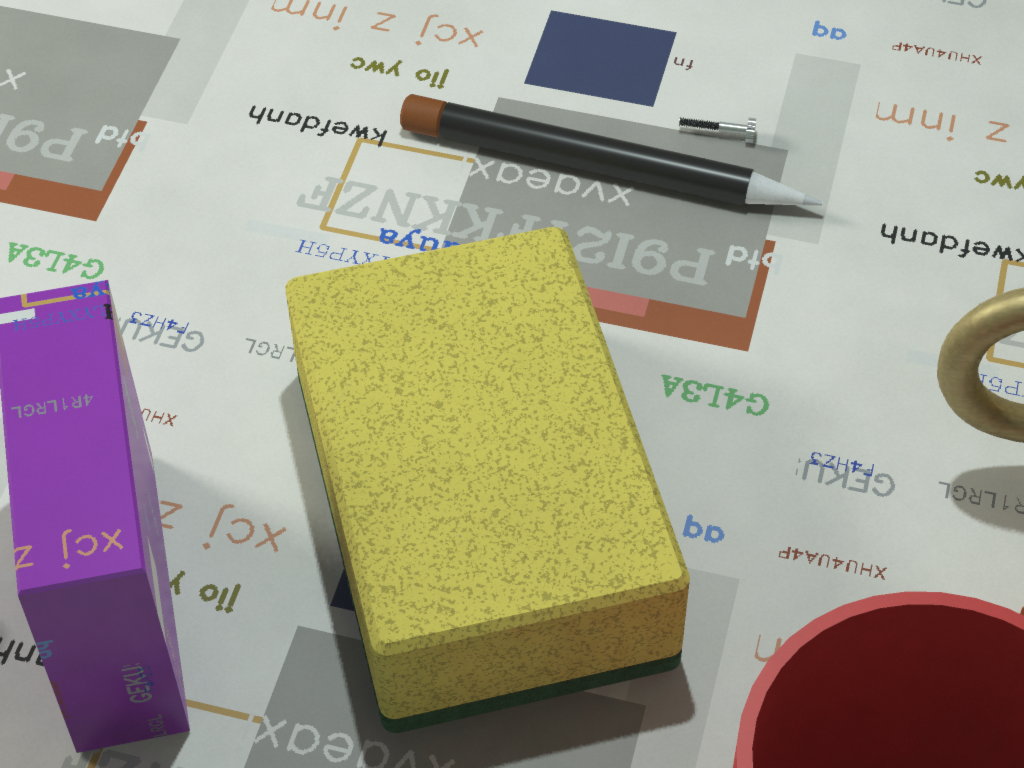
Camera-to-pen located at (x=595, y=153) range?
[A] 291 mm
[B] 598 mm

[B] 598 mm

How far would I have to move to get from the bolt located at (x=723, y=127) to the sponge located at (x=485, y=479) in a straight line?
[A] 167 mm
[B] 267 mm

[A] 167 mm

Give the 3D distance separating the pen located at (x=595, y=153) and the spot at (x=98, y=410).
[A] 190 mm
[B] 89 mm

[A] 190 mm

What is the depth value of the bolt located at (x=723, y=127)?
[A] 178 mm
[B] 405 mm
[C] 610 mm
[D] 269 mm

[C] 610 mm

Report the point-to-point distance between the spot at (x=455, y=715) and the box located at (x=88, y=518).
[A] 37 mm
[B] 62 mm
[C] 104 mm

[C] 104 mm

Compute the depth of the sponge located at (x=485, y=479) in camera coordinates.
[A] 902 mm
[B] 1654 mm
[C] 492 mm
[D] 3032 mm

[C] 492 mm

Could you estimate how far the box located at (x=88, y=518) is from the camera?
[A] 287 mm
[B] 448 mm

[B] 448 mm

